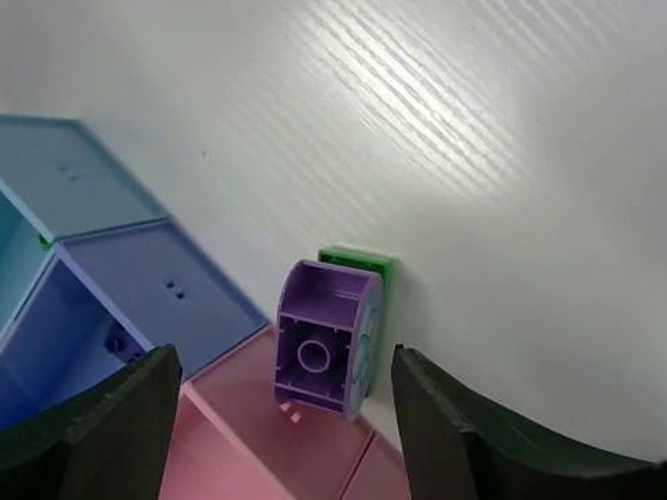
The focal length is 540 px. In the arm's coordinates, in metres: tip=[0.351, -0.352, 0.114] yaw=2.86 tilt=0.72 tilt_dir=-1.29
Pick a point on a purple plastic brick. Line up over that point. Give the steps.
Purple plastic brick: at (328, 305)
Where the gripper would land: (355, 307)
Error right in the image: about -0.010 m
Error up in the image: about -0.001 m
Image right, in the arm's axes = (cos(yaw), sin(yaw)) = (cos(2.86), sin(2.86)) = (-0.961, 0.278)
Image up, in the arm's axes = (-sin(yaw), cos(yaw)) = (-0.278, -0.961)
Move = error right * image right + error up * image up = -0.010 * (-0.961, 0.278) + (-0.001) * (-0.278, -0.961) = (0.010, -0.002) m
Target = tip + move = (0.351, -0.352) + (0.010, -0.002) = (0.361, -0.354) m
Distance to move = sqrt(0.010^2 + (-0.002)^2) = 0.010 m
Lined up to begin with (within 0.02 m)? 0.010 < 0.02, so yes
